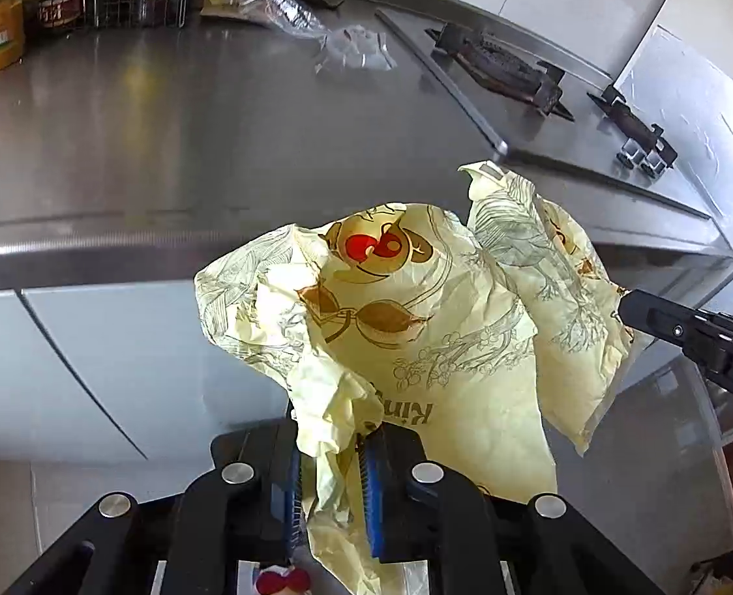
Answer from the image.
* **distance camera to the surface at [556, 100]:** 42.7 centimetres
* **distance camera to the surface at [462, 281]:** 13.4 centimetres
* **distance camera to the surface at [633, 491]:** 118.2 centimetres
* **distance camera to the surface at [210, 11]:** 35.1 centimetres
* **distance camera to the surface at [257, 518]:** 6.8 centimetres
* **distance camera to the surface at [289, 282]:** 10.3 centimetres
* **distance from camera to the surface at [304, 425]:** 9.6 centimetres
